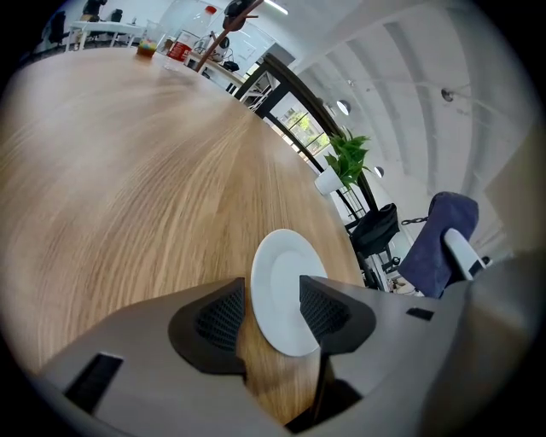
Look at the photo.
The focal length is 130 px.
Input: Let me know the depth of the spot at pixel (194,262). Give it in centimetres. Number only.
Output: 8.4
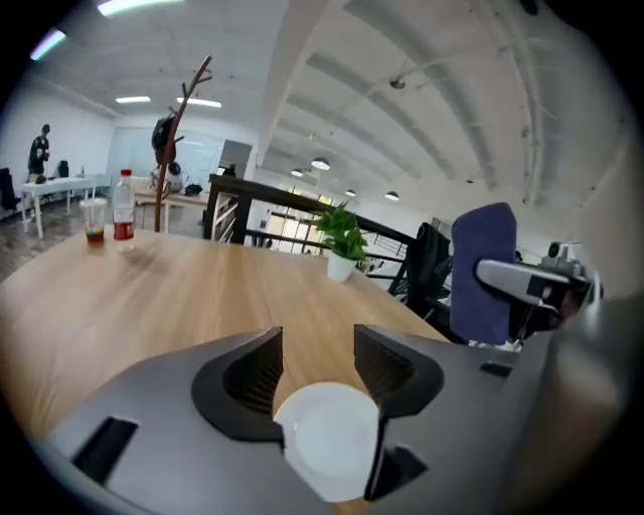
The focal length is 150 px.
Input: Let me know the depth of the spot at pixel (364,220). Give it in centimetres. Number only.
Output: 94.6
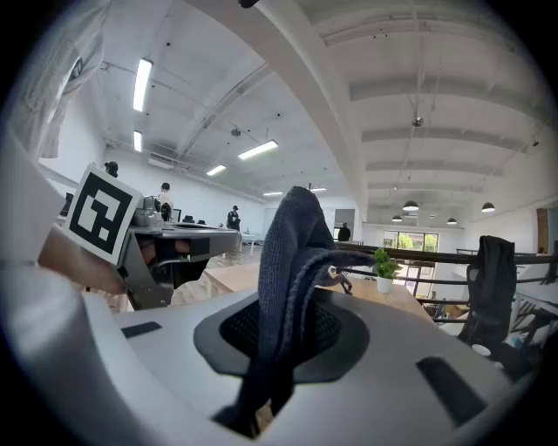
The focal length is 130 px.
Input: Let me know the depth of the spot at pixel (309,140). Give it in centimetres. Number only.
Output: 335.8
